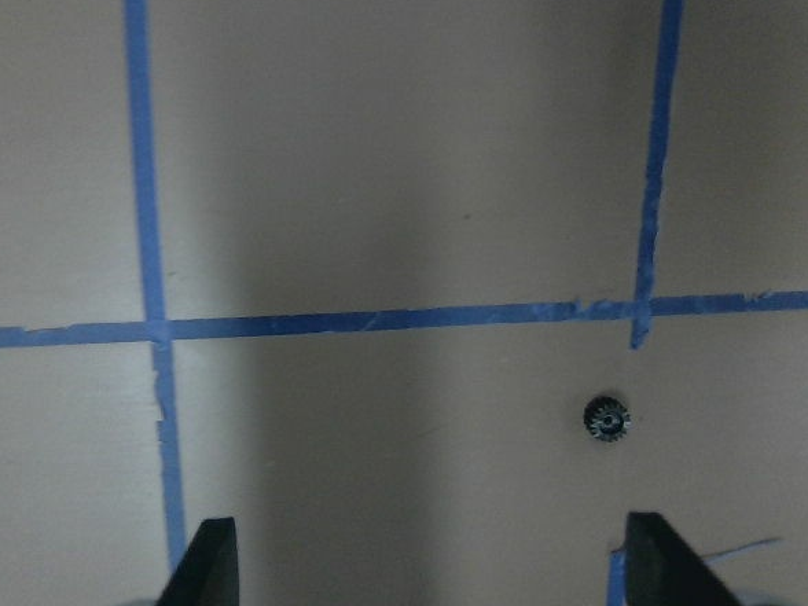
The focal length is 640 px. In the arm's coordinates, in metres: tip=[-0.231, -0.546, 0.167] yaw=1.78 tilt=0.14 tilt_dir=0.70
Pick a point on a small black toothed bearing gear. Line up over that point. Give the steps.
Small black toothed bearing gear: pixel (608, 418)
Spot straight below the gripper: (380, 340)
Error right in the image ~ 0.120 m
Error up in the image ~ -0.046 m
Image right, in the arm's axes = (cos(yaw), sin(yaw)) = (cos(1.78), sin(1.78)) = (-0.208, 0.978)
Image up, in the arm's axes = (-sin(yaw), cos(yaw)) = (-0.978, -0.208)
Move = error right * image right + error up * image up = 0.120 * (-0.208, 0.978) + (-0.046) * (-0.978, -0.208) = (0.020, 0.127) m
New position = tip + move = (-0.231, -0.546) + (0.020, 0.127) = (-0.211, -0.419) m
Distance to move = sqrt(0.020**2 + 0.127**2) = 0.129 m
Lined up before the move (within 0.02 m)? 0.129 >= 0.02, so no
